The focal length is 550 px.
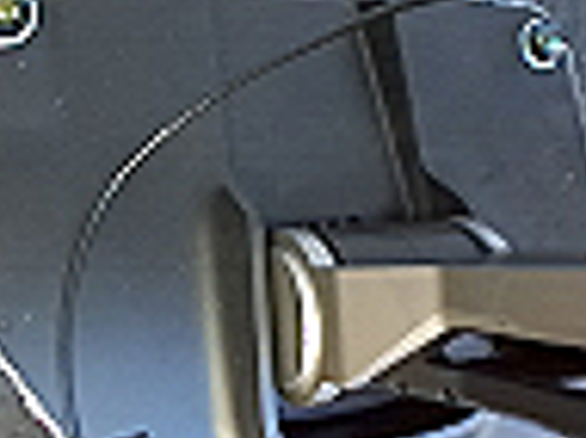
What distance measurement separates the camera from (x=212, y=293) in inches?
16.36

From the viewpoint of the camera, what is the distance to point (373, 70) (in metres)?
0.585

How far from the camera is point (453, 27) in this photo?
601 millimetres

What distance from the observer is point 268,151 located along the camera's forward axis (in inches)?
19.89

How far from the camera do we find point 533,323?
24.8 centimetres

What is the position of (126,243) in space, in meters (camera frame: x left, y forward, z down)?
(0.125, 0.402, 0.018)

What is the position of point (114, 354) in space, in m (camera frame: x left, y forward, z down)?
(0.128, 0.381, 0.097)

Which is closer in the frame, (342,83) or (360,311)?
(360,311)

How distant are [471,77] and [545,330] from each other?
0.409 meters

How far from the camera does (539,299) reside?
0.245m

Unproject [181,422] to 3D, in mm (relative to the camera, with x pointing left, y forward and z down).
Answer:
(81, 391, 148)

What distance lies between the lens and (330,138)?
54.0cm

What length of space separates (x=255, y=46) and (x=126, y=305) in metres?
0.285

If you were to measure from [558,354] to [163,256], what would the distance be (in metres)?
0.261

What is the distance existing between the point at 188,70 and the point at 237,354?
23.4 centimetres

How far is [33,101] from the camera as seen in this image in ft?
1.283

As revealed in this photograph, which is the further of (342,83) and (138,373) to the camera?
(342,83)

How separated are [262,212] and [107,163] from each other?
0.140 m

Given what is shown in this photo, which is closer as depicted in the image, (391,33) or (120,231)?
(120,231)

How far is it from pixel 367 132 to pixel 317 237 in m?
0.199

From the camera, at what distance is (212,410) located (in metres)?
0.401
